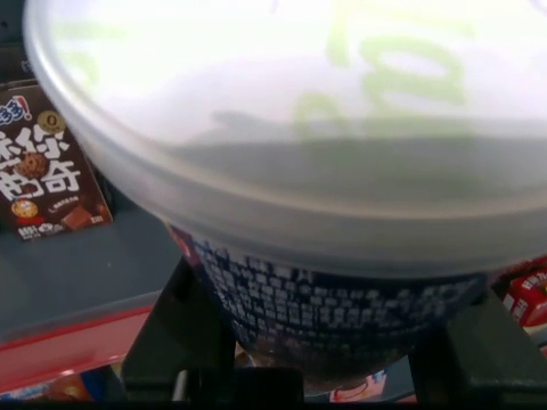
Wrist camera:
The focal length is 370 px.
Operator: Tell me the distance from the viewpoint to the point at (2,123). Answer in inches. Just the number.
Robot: 12.0
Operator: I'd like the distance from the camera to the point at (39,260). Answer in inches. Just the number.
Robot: 14.1
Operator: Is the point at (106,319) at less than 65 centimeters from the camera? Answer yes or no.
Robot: yes
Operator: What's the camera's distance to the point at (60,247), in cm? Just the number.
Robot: 36.8
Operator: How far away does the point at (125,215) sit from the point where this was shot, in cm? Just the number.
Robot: 40.0
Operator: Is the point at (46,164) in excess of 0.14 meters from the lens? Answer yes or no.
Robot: yes
